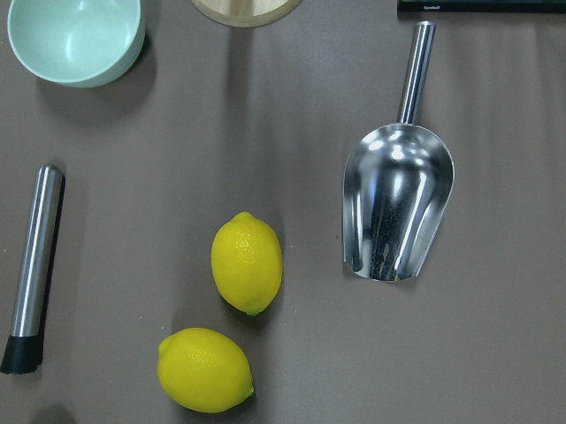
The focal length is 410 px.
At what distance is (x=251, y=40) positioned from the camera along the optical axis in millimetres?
436

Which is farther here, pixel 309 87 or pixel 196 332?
pixel 309 87

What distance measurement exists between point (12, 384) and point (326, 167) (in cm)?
39.0

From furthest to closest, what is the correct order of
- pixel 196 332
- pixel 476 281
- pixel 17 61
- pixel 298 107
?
1. pixel 17 61
2. pixel 298 107
3. pixel 476 281
4. pixel 196 332

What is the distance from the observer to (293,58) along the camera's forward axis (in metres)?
0.43

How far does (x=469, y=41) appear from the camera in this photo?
0.42 meters

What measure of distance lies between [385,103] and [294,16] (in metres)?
0.14

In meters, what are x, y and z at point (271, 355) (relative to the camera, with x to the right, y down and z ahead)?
(-0.012, 0.141, 0.399)

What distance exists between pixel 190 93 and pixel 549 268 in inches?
15.67

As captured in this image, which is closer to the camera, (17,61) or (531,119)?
(531,119)

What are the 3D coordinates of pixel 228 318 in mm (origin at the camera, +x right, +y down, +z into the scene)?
(-55, 107, 406)

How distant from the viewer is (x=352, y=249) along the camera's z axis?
1.275 ft

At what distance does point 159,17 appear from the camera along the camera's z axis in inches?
17.61

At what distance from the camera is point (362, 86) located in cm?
42.1

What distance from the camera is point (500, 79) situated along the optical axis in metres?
0.41

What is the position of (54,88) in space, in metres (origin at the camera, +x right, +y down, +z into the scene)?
(-0.252, -0.134, 0.447)

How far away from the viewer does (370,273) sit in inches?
15.38

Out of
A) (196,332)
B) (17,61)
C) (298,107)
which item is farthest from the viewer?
(17,61)

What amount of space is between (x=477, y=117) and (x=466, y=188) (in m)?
0.07

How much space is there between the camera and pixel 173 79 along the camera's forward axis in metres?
0.44

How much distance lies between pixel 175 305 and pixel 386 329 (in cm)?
20.9

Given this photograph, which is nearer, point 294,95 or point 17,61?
point 294,95

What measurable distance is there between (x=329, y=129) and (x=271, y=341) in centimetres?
22.1
